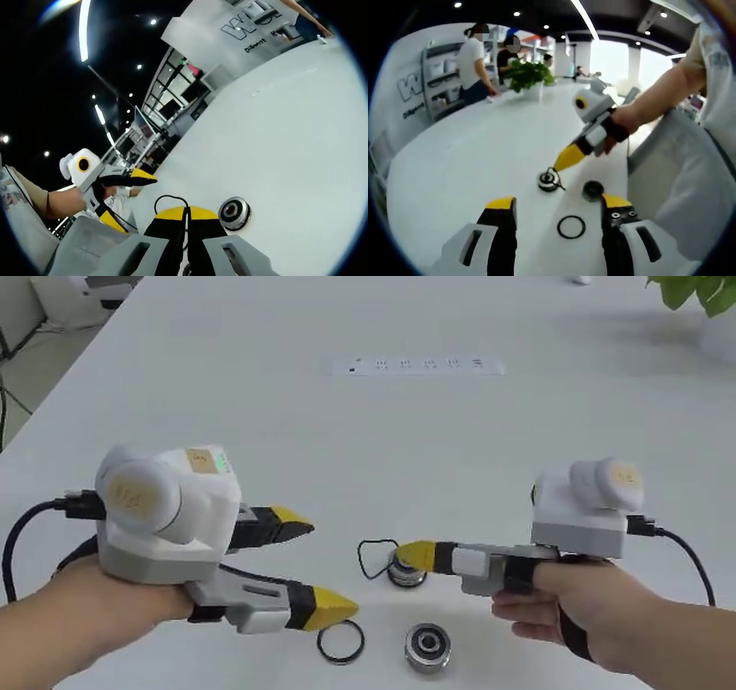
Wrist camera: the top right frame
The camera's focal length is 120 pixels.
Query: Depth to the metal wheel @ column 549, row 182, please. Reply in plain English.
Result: It's 22.5 cm away.
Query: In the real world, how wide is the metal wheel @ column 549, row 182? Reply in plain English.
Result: Roughly 3.5 cm.
